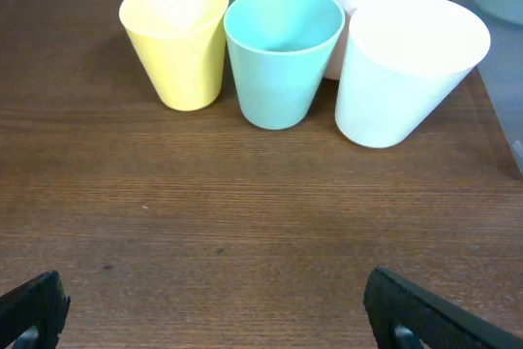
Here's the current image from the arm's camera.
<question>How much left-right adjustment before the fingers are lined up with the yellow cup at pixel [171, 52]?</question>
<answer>1.3in to the left</answer>
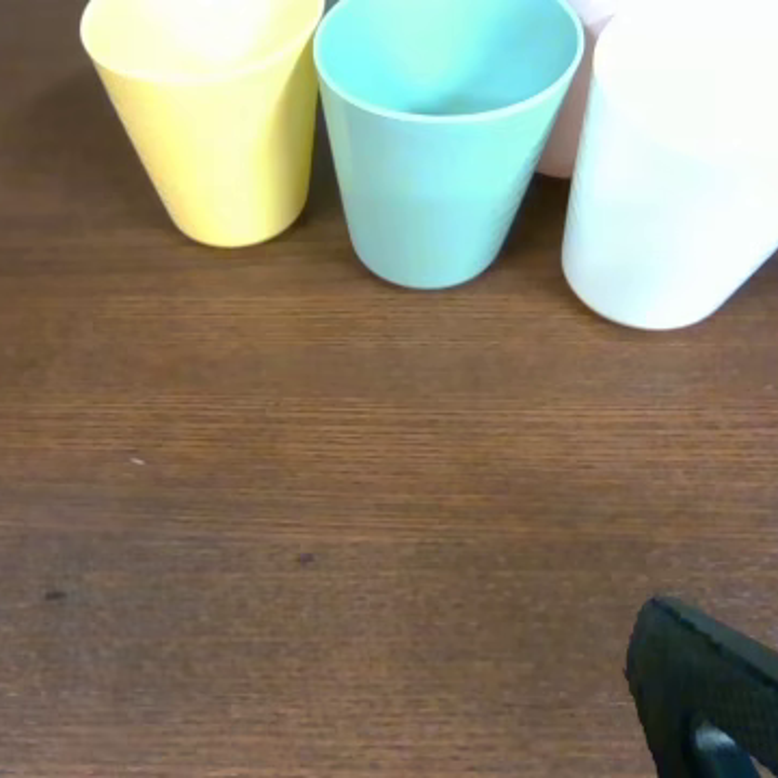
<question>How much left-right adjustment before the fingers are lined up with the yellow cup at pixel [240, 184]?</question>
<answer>0.9in to the left</answer>
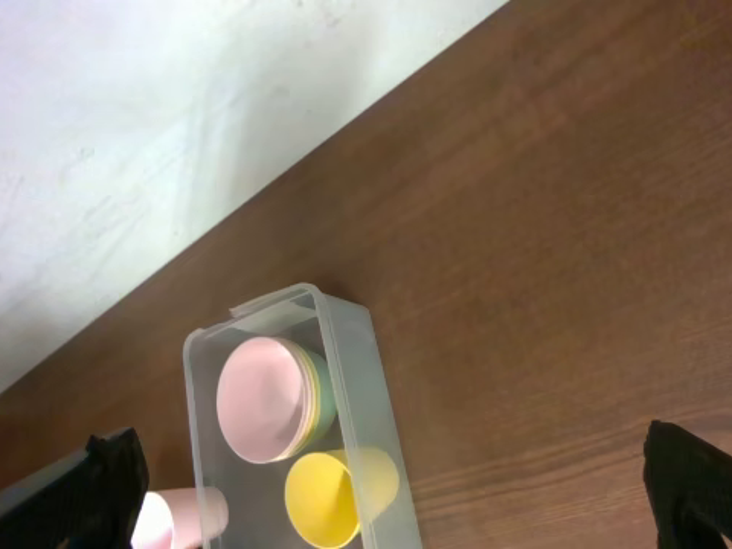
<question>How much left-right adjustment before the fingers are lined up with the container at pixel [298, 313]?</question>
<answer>3.4in to the left</answer>
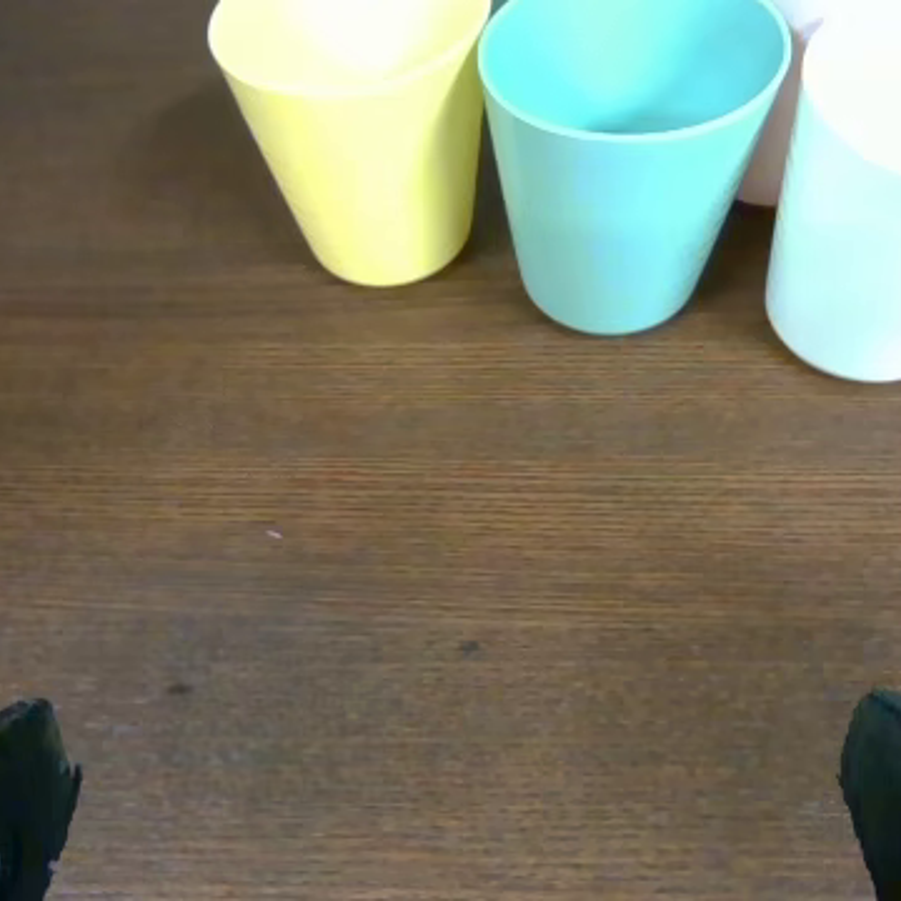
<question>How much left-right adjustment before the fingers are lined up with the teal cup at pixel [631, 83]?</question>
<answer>2.0in to the right</answer>
